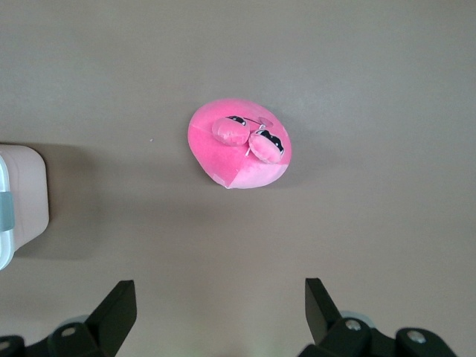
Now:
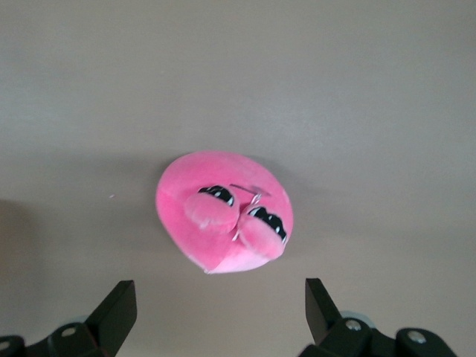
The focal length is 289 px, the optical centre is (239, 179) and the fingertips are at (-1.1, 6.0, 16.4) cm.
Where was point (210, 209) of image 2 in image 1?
[230, 125]
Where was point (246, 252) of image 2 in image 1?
[255, 165]
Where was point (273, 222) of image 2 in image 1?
[273, 140]
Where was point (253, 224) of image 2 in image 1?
[259, 139]
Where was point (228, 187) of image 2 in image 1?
[242, 117]
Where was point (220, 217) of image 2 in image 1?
[236, 131]
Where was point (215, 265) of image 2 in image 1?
[232, 177]
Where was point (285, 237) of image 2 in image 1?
[283, 151]
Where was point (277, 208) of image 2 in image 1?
[277, 135]
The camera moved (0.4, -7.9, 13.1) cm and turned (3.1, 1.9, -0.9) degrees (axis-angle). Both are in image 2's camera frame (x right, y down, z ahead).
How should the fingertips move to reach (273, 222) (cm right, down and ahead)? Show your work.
In image 1: (273, 140)
Lens distortion: small
With the camera's turn undone = (273, 140) rotated by (-3.1, -1.9, 0.9) degrees = (264, 156)
Shift in y = 156 - 222 = -66 px
Pixels from centre = 156 - 179 = -23 px
Depth = (focal length · move down - pixels from centre · move ahead) / shift = (289 · (-7.9) - (-23) · 13.1) / (-66) = (-2283.1 - (-301.3)) / (-66) = -1981.8 / (-66) = 30.0 cm
Right of the camera = (x - centre x) · depth / focal length = (273 - 239) · 30.0 / 289 = 3.5 cm
Down from the camera = (y - centre y) · depth / focal length = (222 - 179) · 30.0 / 289 = 4.5 cm
Offset = (right, down, depth) - fingertips = (3.5, 4.5, 30.0) - (-1.1, 6.0, 16.4) = (4.6, -1.5, 13.6) cm
Would the fingertips close on that exact spot? no
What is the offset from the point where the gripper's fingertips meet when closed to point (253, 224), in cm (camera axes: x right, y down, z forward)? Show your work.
In image 1: (259, 139)
Lens distortion: small
With the camera's turn undone = (259, 139) rotated by (-3.1, -1.9, 0.9) degrees = (250, 155)
Shift in y = 155 - 224 = -69 px
Pixels from centre = 155 - 179 = -24 px
Depth = (focal length · move down - pixels from centre · move ahead) / shift = (289 · (-7.9) - (-24) · 13.1) / (-69) = (-2283.1 - (-314.4)) / (-69) = -1968.7 / (-69) = 28.5 cm
Right of the camera = (x - centre x) · depth / focal length = (253 - 239) · 28.5 / 289 = 1.4 cm
Down from the camera = (y - centre y) · depth / focal length = (224 - 179) · 28.5 / 289 = 4.4 cm
Offset = (right, down, depth) - fingertips = (1.4, 4.4, 28.5) - (-1.1, 6.0, 16.4) = (2.5, -1.6, 12.1) cm
Would the fingertips close on that exact spot? no
